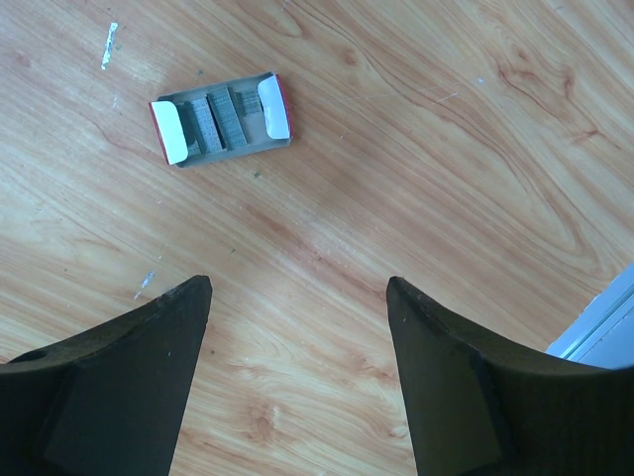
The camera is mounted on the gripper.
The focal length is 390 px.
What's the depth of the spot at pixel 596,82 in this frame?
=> 9.6 inches
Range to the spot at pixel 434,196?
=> 10.2 inches
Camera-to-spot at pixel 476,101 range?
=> 9.5 inches
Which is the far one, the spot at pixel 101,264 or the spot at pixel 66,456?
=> The spot at pixel 101,264
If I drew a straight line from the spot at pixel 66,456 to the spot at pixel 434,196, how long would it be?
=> 9.4 inches
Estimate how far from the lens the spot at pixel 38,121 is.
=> 8.8 inches
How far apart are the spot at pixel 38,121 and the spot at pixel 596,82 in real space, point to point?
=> 13.5 inches
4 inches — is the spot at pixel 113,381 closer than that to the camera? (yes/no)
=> Yes
